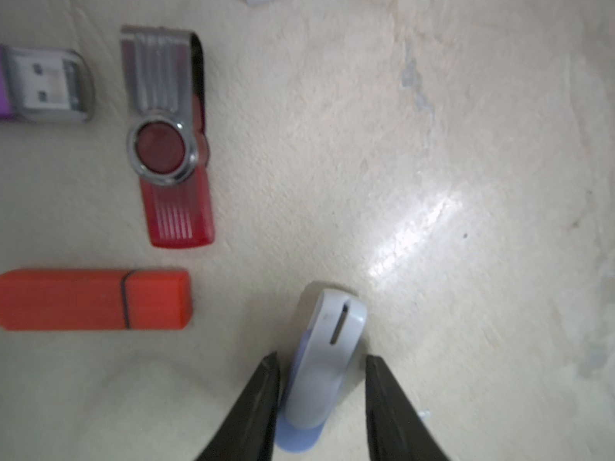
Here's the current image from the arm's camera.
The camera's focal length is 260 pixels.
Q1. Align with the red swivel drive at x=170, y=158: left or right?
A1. left

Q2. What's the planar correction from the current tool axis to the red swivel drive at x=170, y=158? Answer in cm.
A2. left 4.2, up 7.1

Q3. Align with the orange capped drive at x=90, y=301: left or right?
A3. left

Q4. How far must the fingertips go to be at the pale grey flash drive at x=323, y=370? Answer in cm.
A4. 1.3

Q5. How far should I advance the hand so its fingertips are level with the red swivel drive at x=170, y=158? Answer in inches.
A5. 0.3

